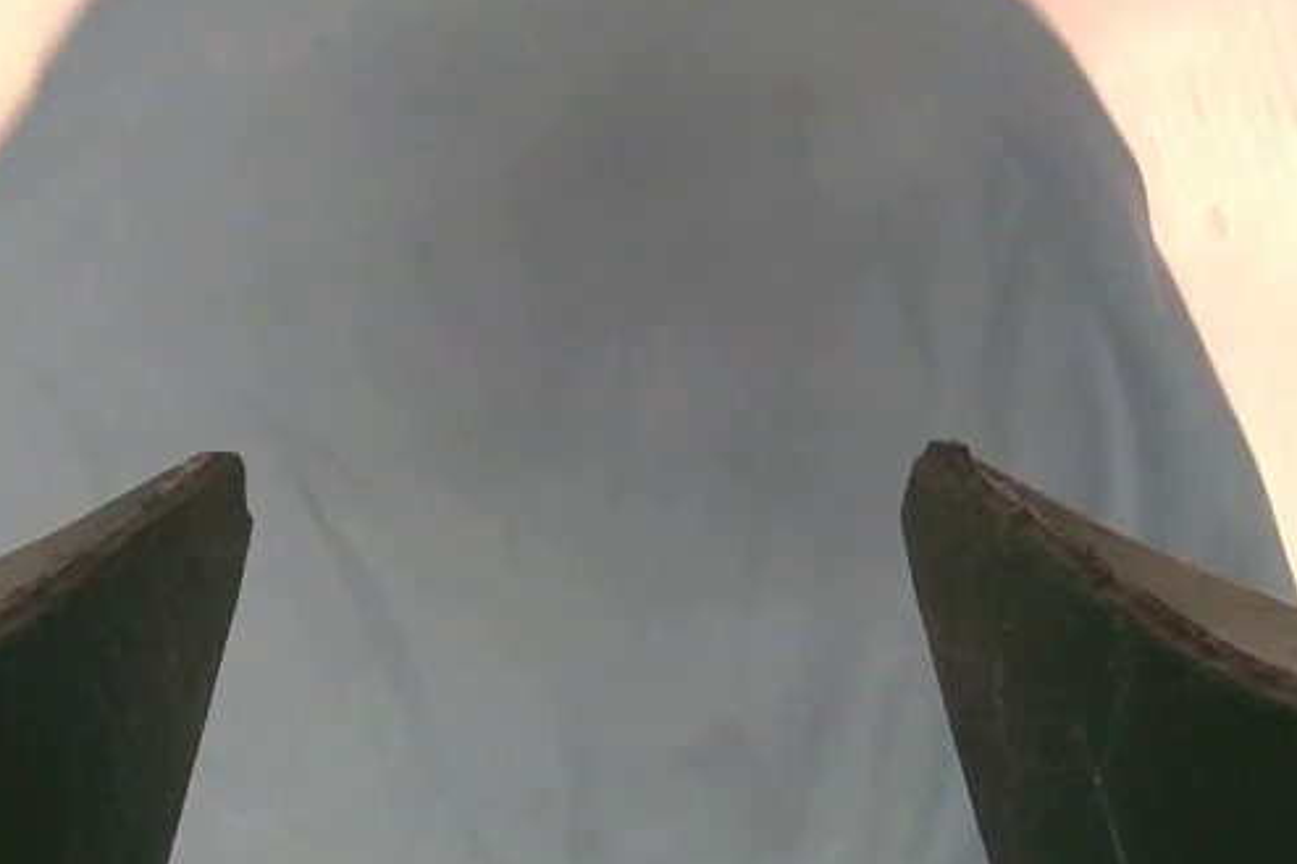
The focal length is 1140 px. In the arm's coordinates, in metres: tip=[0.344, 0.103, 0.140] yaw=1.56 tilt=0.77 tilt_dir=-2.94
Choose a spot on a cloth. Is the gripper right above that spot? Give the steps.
Cloth: pixel (555, 195)
Where the gripper would land: (689, 342)
Offset right in the picture ≈ -0.032 m
Offset up in the picture ≈ 0.036 m
Picture right, in the arm's axes = (cos(yaw), sin(yaw)) = (cos(1.56), sin(1.56)) = (0.011, 1.000)
Picture up, in the arm's axes = (-sin(yaw), cos(yaw)) = (-1.000, 0.011)
Move = offset right × picture right + offset up × picture up = -0.032 × (0.011, 1.000) + 0.036 × (-1.000, 0.011) = (-0.036, -0.032) m
New position = tip + move = (0.344, 0.103) + (-0.036, -0.032) = (0.308, 0.071) m
Distance to move = √((-0.036)² + (-0.032)²) = 0.048 m
Lined up (within 0.02 m)? 0.048 ≥ 0.02, so no
